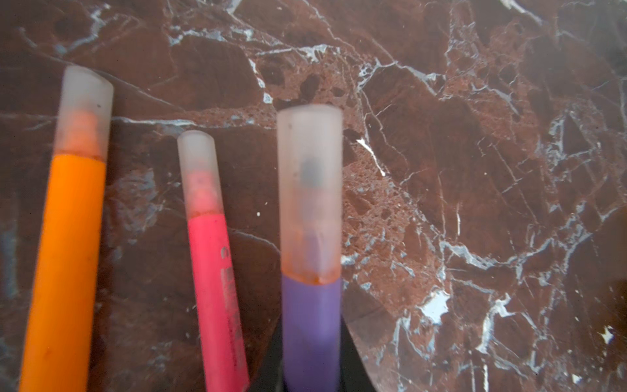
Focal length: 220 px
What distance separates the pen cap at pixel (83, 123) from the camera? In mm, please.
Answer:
~87 mm
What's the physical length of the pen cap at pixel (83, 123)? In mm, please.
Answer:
~35 mm
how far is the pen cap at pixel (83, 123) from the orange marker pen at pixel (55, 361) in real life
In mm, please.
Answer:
~79 mm
